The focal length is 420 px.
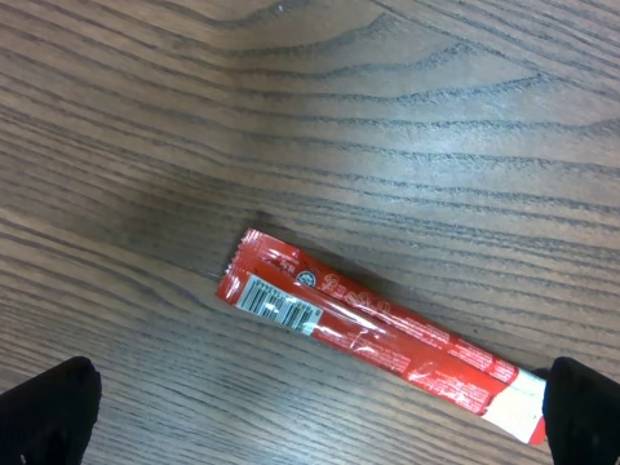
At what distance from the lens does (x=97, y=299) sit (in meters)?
0.180

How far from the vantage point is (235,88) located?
163 millimetres

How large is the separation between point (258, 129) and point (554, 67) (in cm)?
11.7

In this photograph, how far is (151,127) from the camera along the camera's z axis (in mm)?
166

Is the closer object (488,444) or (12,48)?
(12,48)

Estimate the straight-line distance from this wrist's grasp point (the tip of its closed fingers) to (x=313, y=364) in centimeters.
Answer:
9.2

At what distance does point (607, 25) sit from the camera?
0.157 m

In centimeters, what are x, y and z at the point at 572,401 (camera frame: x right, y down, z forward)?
(4.9, 3.1, 7.7)

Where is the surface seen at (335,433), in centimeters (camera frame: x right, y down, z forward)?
(1.1, 9.1, 19.0)

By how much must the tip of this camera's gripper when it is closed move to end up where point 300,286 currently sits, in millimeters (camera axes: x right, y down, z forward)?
(-4, -13, 73)

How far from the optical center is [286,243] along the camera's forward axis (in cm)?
17.3

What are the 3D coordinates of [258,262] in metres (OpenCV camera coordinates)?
(-0.020, 0.012, 0.168)

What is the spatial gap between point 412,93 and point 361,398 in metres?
0.132

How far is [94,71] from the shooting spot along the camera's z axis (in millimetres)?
163

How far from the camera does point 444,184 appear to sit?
16.9cm

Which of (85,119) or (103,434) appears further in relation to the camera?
(103,434)

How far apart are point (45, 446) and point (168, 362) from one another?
0.106m

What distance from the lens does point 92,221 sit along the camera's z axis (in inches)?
6.83

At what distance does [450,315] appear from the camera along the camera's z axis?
17.9 cm

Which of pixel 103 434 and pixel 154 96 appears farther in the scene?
pixel 103 434

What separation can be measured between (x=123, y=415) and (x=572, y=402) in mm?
182

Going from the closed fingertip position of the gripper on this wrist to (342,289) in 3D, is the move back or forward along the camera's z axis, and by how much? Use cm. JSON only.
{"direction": "forward", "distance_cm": 7.3}

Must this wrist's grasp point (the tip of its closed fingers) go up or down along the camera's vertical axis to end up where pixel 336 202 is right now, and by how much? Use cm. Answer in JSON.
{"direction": "up", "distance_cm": 4.6}

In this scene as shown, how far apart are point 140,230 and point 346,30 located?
0.375ft

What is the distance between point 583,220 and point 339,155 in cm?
10.5
